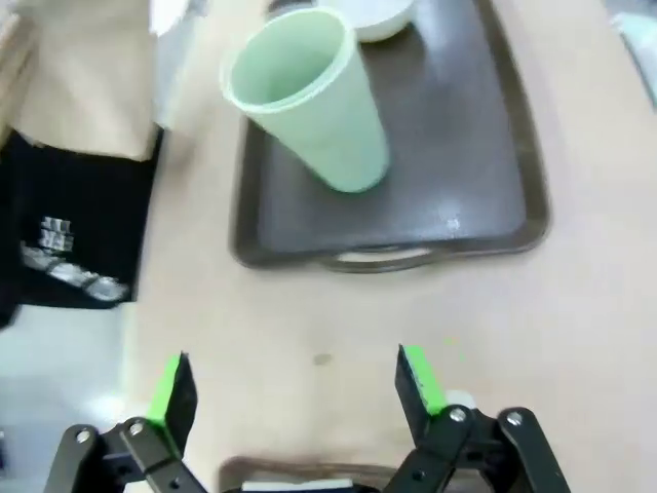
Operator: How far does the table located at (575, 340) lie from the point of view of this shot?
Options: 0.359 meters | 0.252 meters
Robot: 0.252 meters
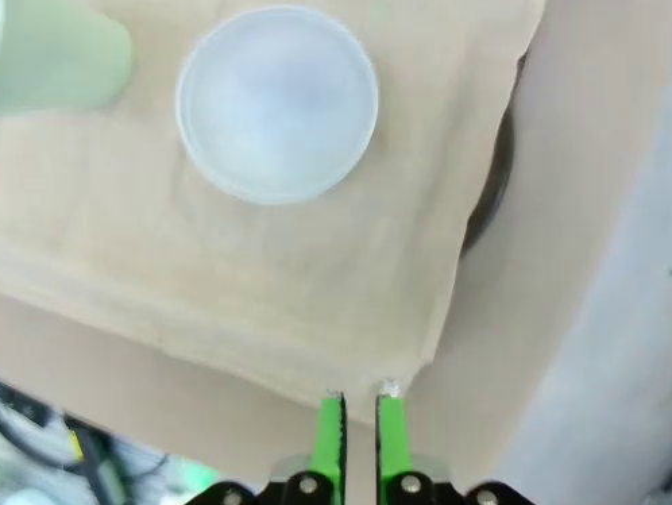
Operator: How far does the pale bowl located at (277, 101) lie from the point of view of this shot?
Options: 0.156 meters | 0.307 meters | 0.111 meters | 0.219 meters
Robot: 0.307 meters
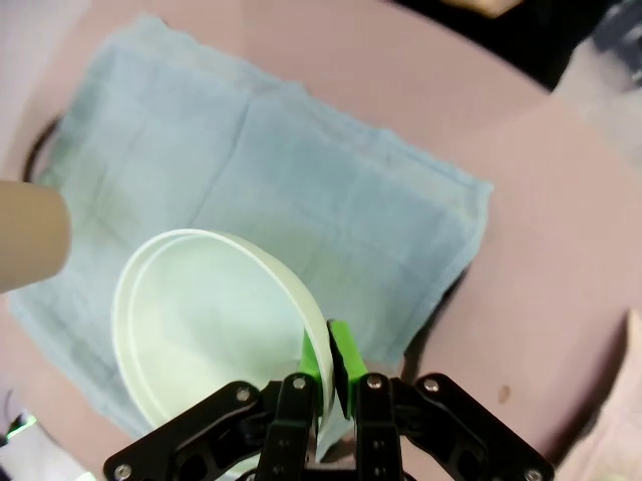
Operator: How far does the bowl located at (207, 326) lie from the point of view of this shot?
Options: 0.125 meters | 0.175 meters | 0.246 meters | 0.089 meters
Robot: 0.175 meters
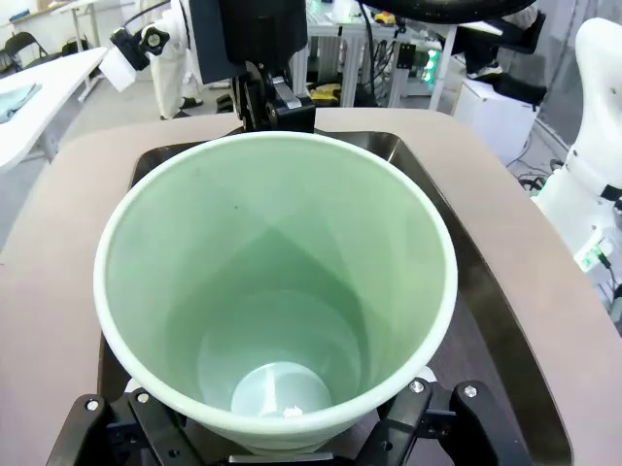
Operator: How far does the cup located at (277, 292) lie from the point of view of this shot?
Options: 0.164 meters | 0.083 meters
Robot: 0.164 meters
